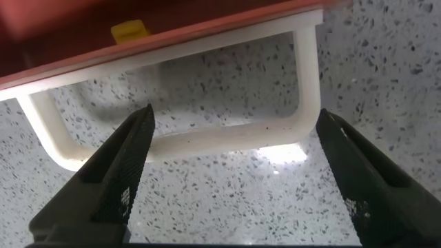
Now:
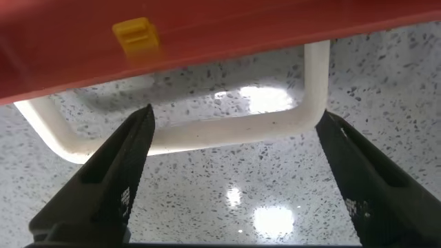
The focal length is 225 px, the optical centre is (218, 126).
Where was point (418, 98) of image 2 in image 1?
hidden
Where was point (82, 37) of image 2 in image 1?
hidden
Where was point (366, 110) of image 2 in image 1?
hidden
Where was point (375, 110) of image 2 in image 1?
hidden
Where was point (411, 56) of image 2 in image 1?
hidden
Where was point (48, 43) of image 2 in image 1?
hidden
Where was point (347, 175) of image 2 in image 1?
on the gripper
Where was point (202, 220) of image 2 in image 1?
out of view
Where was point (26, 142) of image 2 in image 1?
hidden
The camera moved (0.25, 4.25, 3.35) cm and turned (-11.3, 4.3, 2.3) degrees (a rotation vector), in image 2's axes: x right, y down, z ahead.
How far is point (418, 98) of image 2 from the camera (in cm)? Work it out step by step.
Match in image 1: hidden, so can't triangulate
Depth ~ 14.0 cm
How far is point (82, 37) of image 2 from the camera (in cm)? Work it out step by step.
Match in image 1: hidden, so can't triangulate
Depth ~ 12.7 cm
